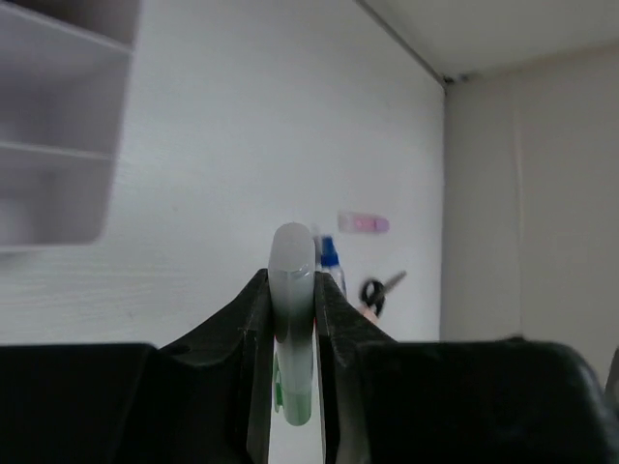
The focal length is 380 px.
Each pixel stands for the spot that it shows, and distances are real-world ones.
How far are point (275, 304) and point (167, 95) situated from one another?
0.885ft

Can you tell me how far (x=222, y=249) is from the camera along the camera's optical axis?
1.203 ft

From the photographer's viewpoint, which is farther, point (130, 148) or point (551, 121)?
point (551, 121)

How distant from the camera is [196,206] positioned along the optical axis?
34.4 centimetres

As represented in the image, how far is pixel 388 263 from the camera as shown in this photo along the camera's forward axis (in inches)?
24.95

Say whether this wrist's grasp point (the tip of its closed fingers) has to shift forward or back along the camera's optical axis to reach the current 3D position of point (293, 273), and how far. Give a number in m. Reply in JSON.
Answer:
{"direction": "back", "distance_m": 0.024}

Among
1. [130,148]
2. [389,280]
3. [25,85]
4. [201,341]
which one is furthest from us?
[389,280]

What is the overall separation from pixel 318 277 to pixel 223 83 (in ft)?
0.98

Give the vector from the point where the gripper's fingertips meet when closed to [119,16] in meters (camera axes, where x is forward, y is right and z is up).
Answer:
(0.040, -0.092, 0.128)

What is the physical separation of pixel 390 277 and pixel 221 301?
352 mm

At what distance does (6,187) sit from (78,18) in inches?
4.34

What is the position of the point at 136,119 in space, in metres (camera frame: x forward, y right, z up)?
(0.300, -0.140, 0.094)

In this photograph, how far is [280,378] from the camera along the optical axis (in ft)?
0.52

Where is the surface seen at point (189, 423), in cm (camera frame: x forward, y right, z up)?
(4.8, -1.6, -2.4)

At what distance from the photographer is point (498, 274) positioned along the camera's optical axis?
83.4cm

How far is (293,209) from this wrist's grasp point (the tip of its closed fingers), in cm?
30.2

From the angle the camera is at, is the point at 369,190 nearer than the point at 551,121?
Yes

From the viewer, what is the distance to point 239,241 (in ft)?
1.26

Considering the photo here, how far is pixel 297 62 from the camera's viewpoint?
0.45 metres

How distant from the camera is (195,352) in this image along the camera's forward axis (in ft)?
0.23

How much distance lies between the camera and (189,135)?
337 millimetres

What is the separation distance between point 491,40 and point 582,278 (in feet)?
1.61

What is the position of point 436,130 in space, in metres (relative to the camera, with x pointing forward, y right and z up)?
(0.803, 0.265, 0.229)

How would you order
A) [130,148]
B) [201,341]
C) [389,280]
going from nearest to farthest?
[201,341] < [130,148] < [389,280]

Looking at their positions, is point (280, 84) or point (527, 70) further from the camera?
point (527, 70)

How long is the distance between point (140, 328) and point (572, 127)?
86.2 cm

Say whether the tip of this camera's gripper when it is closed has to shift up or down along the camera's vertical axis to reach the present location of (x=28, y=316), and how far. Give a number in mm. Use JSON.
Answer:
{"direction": "down", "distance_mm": 36}
